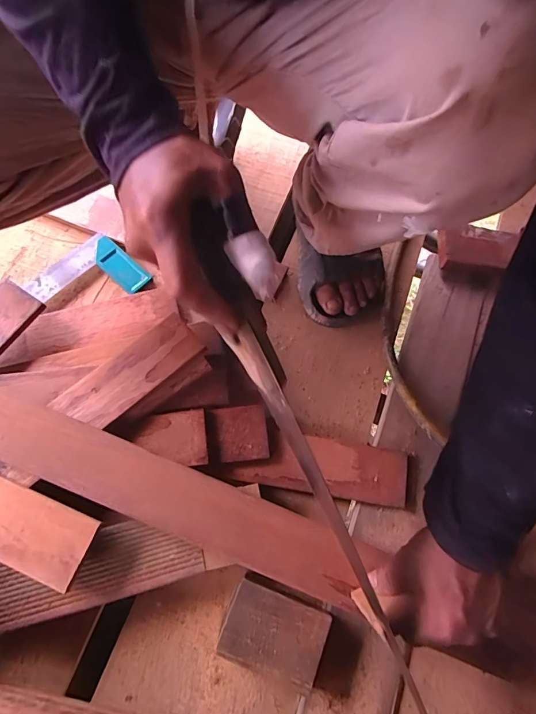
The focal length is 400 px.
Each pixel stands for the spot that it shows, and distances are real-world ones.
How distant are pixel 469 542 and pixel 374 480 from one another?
0.150 m

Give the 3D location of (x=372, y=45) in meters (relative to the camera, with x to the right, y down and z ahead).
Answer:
(0.054, -0.163, 0.207)

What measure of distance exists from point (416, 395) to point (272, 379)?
29.4 cm

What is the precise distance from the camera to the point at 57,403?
44.5 cm

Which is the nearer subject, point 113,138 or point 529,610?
point 113,138

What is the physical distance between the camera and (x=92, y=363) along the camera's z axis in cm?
50.1

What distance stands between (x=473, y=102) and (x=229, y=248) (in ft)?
0.478

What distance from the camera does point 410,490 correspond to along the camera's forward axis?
47.2 cm

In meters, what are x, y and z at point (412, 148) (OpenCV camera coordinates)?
(0.075, -0.109, 0.207)

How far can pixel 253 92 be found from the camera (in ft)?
1.193

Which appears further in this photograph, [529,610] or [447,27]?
[529,610]

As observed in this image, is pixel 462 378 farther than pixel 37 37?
Yes

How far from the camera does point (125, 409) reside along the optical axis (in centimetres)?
44.5

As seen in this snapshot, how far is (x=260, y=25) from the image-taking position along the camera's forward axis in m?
0.300

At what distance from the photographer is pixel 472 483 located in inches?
12.48

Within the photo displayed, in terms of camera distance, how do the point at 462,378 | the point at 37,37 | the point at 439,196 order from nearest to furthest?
the point at 439,196, the point at 37,37, the point at 462,378

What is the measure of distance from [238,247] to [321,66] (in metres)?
0.127

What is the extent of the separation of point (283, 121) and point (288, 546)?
410mm

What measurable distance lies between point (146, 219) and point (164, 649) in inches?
16.90

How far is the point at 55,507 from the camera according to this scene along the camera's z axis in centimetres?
39.4

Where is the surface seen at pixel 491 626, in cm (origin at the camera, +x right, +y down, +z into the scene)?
(17.8, 21.5, 31.7)

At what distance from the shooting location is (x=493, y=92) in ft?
0.550

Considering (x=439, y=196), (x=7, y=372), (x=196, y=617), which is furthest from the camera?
(x=7, y=372)
